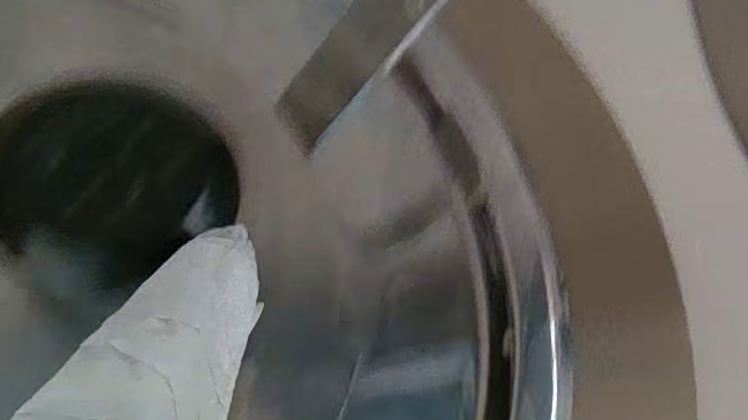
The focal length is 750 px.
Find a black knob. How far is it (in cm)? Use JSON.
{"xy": [95, 164], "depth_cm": 15.3}
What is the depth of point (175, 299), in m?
0.106
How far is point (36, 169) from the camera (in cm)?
14.8
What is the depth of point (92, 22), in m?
0.184
